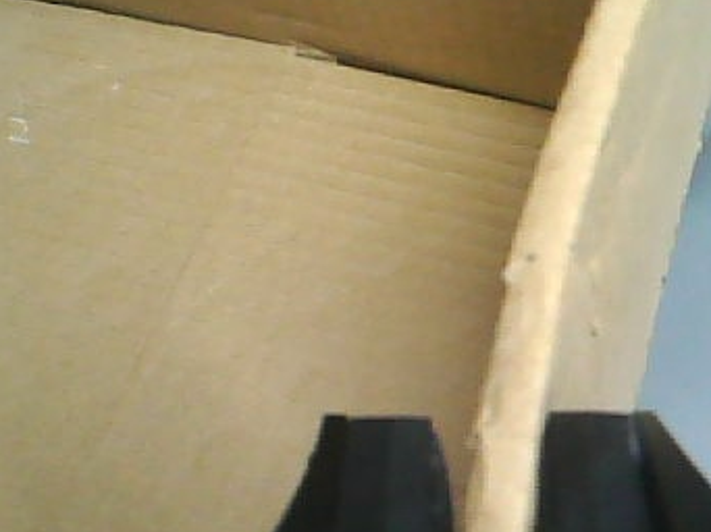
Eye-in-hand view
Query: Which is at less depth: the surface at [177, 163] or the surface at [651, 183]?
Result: Measured from the camera, the closer of the surface at [177, 163] and the surface at [651, 183] is the surface at [651, 183].
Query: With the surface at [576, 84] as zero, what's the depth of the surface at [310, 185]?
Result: The difference in camera distance, the surface at [310, 185] minus the surface at [576, 84], is 22.7 cm.
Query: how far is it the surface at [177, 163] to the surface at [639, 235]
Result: Taking depth into account, the surface at [177, 163] and the surface at [639, 235] are 23.2 cm apart.
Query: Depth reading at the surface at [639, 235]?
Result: The z-distance from the camera to the surface at [639, 235] is 15.2 cm.
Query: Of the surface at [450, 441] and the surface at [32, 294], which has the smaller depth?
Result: Measured from the camera, the closer of the surface at [450, 441] and the surface at [32, 294] is the surface at [450, 441].
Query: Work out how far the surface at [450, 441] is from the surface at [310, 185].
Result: The straight-line distance between the surface at [450, 441] and the surface at [310, 185] is 10.1 cm.
